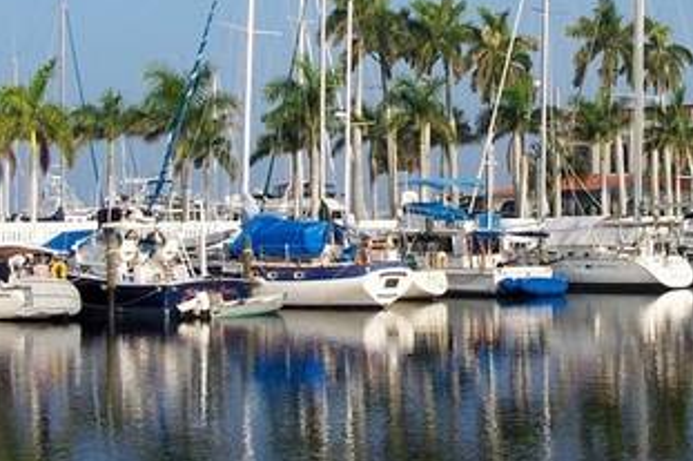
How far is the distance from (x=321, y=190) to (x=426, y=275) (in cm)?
739

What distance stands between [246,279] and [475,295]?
13.8 m

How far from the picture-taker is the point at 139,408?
115 ft

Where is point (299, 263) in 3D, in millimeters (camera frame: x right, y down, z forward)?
(-1714, 1234, 60832)

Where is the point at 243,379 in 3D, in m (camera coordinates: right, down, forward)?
(-2.45, 3.59, 39.79)

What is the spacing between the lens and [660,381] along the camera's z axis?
38.5 m

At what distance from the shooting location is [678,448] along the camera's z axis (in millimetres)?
28897

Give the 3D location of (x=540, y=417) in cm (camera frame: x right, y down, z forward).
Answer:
(390, 377, 3282)

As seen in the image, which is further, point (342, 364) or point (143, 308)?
point (143, 308)

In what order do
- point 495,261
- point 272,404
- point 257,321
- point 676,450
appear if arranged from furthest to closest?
1. point 495,261
2. point 257,321
3. point 272,404
4. point 676,450

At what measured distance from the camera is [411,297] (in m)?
65.1

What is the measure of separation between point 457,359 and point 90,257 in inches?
772

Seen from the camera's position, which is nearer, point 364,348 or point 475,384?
point 475,384

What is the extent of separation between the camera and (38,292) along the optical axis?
5465 cm

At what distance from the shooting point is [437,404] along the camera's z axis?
35.0m

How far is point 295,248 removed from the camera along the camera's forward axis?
6118 centimetres

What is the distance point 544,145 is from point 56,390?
148 ft

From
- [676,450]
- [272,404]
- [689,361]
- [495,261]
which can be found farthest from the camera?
[495,261]

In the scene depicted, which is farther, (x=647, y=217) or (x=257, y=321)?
(x=647, y=217)

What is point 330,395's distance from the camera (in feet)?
120

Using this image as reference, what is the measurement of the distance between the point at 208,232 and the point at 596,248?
17.0 m

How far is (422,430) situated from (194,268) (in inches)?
1261

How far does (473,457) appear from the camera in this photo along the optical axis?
28.1 meters
